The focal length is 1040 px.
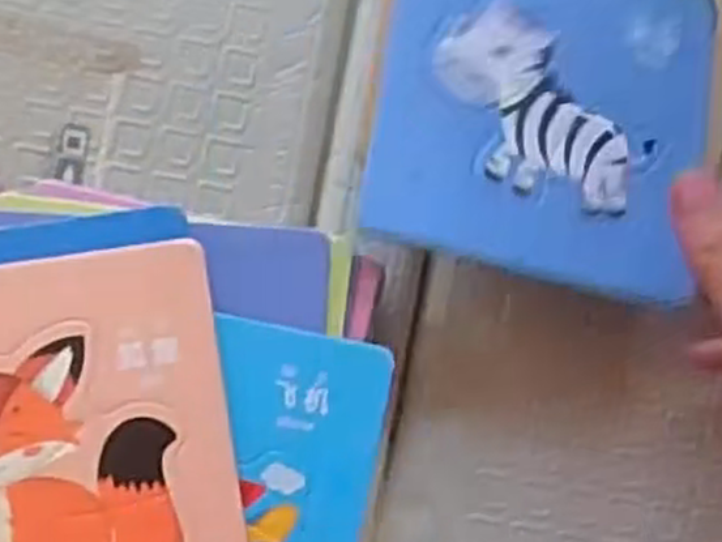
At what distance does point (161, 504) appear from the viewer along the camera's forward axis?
31.5 centimetres

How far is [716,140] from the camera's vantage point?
404 millimetres

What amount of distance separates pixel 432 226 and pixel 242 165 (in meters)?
0.081

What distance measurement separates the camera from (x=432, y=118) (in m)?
0.364

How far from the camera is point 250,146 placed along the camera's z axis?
393 millimetres

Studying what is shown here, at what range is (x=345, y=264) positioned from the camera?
348 mm

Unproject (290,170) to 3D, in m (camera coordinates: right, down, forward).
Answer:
(-0.028, -0.036, 0.396)

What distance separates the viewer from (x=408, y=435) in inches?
15.49

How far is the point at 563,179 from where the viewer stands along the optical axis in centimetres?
36.9

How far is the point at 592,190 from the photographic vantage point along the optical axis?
370 mm

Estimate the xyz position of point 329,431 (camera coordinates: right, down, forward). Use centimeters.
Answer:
(-1.1, 5.3, 33.1)

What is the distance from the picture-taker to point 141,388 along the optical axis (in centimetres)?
31.9

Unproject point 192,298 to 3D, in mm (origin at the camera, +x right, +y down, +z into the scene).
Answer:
(-54, 10, 324)
